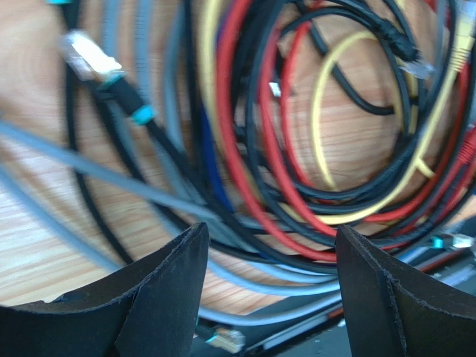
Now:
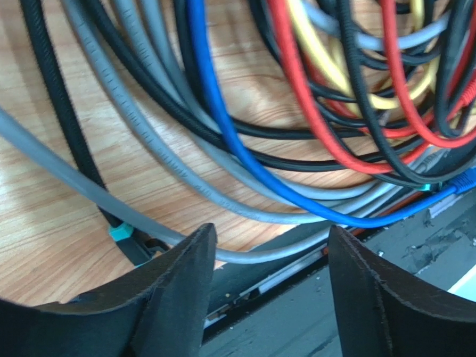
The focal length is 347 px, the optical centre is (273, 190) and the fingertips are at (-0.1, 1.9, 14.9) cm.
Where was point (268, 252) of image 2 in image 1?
[268, 316]
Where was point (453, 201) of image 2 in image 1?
[466, 275]
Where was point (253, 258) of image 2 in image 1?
[255, 321]
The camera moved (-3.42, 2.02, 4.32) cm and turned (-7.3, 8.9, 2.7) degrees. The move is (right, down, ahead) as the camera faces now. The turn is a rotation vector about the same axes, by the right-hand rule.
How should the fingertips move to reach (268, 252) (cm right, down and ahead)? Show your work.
In image 1: (268, 316)
Lens distortion: small
Corrected for the turn = (268, 316) rotated by (7.3, -8.9, -2.7) degrees = (219, 270)
Disparity in x = 219 - 268 = -49 px
Pixels from centre = 219 - 273 = -54 px
Depth = (focal length · move right - pixels from centre · move ahead) / disparity = (347 · (-3.42) - (-54) · 4.32) / (-49) = (-1186.74 - (-233.28)) / (-49) = -953.46 / (-49) = 19.5 cm
Right of the camera = (x - centre x) · depth / focal length = (268 - 273) · 19.5 / 347 = -0.3 cm
Down from the camera = (y - centre y) · depth / focal length = (252 - 190) · 19.5 / 347 = 3.5 cm
Offset = (right, down, depth) - fingertips = (-0.3, 3.5, 19.5) - (-0.1, 1.9, 14.9) = (-0.2, 1.6, 4.6) cm
Would closing now pinch that exact spot? no
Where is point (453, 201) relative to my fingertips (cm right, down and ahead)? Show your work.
In image 1: (466, 275)
Lens distortion: small
Corrected for the turn = (466, 275) rotated by (7.3, -8.9, -2.7) degrees = (400, 218)
Disparity in x = 400 - 453 = -53 px
Pixels from centre = 400 - 273 = 127 px
Depth = (focal length · move right - pixels from centre · move ahead) / disparity = (347 · (-3.42) - 127 · 4.32) / (-53) = (-1186.74 - 548.64) / (-53) = -1735.38 / (-53) = 32.7 cm
Right of the camera ≈ 17.1 cm
Down from the camera ≈ 1.0 cm
Offset = (right, down, depth) - fingertips = (17.1, 1.0, 32.7) - (-0.1, 1.9, 14.9) = (17.2, -0.9, 17.8) cm
Would closing now pinch that exact spot? no
